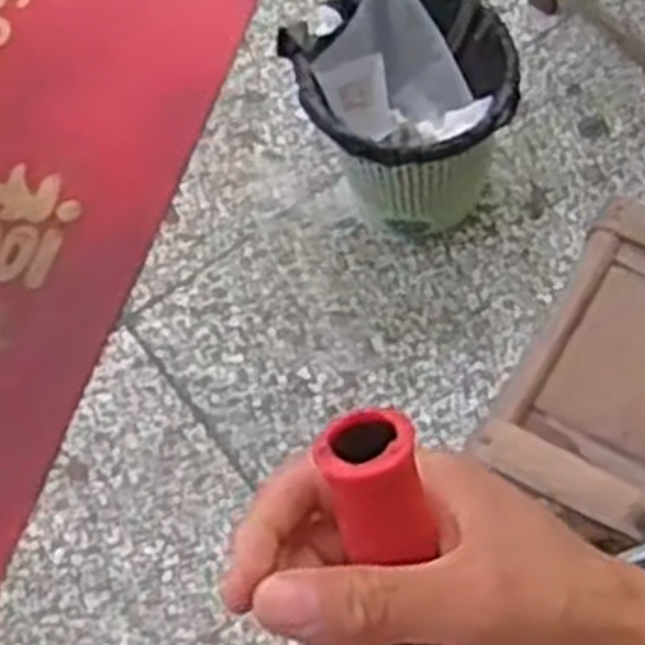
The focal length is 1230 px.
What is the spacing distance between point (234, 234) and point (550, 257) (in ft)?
1.471

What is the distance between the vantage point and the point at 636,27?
6.252 feet

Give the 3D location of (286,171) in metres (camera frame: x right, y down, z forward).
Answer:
(-0.051, -0.223, 1.807)

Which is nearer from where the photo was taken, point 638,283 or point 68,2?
point 638,283

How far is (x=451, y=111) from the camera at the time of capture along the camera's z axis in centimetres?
162.3

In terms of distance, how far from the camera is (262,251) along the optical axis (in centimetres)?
174.8

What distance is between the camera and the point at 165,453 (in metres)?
1.618

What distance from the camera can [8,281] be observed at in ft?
5.726

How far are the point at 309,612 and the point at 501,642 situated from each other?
2.10 inches

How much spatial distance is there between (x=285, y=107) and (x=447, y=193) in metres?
0.297

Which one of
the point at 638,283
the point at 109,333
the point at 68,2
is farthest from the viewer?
the point at 68,2

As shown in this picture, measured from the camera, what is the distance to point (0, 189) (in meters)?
1.812

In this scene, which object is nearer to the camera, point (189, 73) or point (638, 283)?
point (638, 283)

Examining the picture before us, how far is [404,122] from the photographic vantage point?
63.99 inches

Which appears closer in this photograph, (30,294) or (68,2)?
(30,294)

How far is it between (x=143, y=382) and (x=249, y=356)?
14.1 cm

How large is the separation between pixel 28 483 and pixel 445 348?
0.566 meters

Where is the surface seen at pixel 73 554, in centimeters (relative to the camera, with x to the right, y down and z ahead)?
(-29.6, 27.6, 157.2)

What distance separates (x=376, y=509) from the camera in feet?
1.154

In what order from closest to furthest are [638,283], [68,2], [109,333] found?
[638,283]
[109,333]
[68,2]

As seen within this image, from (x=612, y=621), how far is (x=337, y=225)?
1434mm

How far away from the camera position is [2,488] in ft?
5.478

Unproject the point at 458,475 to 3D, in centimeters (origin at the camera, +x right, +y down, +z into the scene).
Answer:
(4.1, 4.6, 37.2)
